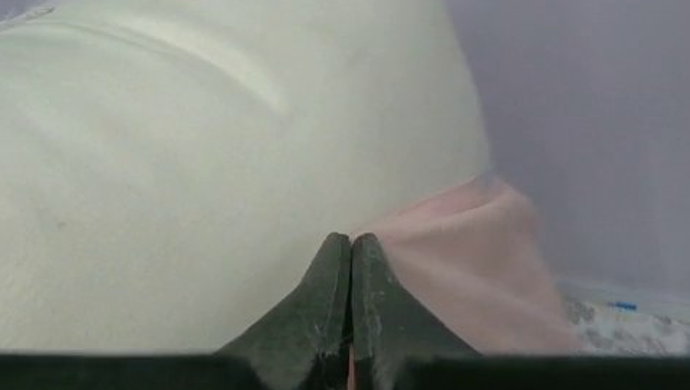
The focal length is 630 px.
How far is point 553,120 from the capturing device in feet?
2.135

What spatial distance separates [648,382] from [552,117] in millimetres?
656

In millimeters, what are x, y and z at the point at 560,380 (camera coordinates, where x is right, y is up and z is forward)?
(11, -10, 33)

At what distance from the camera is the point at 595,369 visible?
3.3 centimetres

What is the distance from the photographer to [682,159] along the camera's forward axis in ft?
2.020

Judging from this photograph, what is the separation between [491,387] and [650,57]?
0.601m

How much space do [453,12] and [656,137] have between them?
0.776ft

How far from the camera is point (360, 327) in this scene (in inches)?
3.57

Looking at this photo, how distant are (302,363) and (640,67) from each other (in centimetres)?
58.0

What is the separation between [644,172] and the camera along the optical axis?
2.125 ft

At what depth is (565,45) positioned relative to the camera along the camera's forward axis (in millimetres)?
583

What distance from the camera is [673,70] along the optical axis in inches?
21.75

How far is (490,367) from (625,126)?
650 millimetres

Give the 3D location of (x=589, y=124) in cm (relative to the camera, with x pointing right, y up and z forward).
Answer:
(25.2, 7.2, 63.5)

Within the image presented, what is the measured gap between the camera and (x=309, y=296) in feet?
0.335

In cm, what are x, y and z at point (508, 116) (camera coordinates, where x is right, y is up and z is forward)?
(17.8, 8.6, 67.4)

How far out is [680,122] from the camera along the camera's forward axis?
23.11 inches
